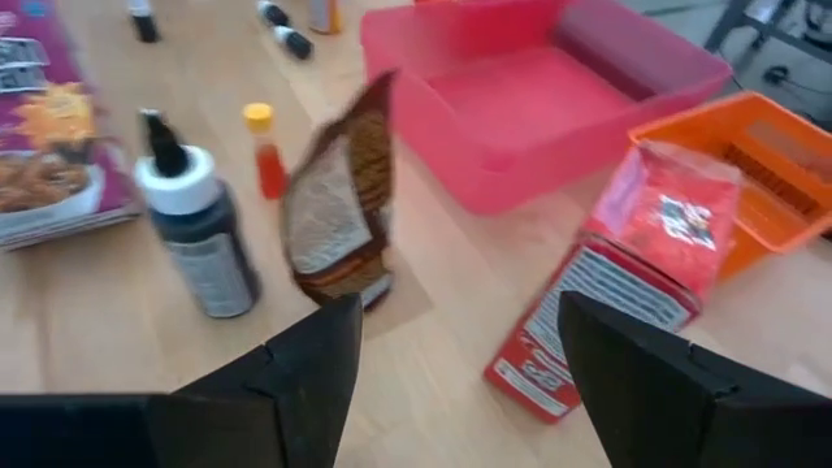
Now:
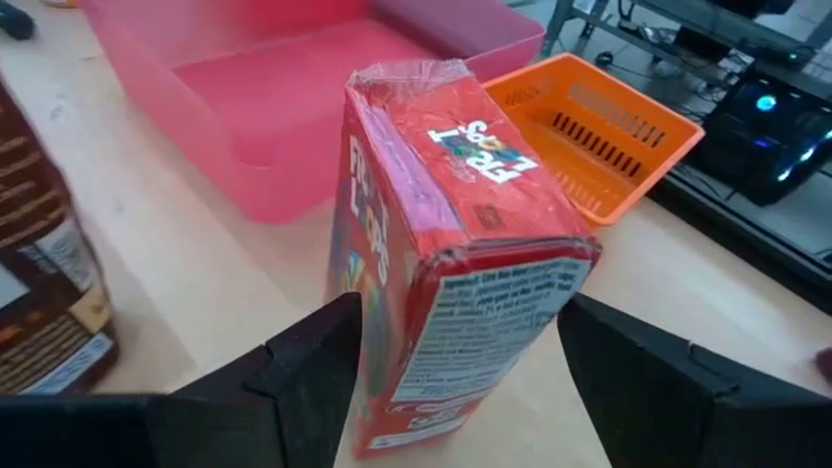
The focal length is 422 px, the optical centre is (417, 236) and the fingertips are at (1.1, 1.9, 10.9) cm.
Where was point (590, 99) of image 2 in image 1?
[771, 136]
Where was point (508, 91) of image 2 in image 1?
[687, 125]
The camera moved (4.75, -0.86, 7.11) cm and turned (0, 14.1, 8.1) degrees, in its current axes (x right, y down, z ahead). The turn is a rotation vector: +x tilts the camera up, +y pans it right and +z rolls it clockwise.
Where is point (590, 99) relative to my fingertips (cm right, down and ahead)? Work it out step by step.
Match in image 1: (771, 136)
Lens distortion: small, but the shift is too small to rely on once the turn is undone
Depth ≈ 31.0 cm
Right of the camera = (x − centre x) × depth / focal length = (590 − 417) × 31.0 / 422 = 12.7 cm
Down from the camera = (y − centre y) × depth / focal length = (99 − 236) × 31.0 / 422 = -10.1 cm
Offset = (right, down, depth) − fingertips = (12.7, -10.1, 31.0) − (1.1, 1.9, 10.9) = (11.6, -12.0, 20.1) cm
Between the fingers? no
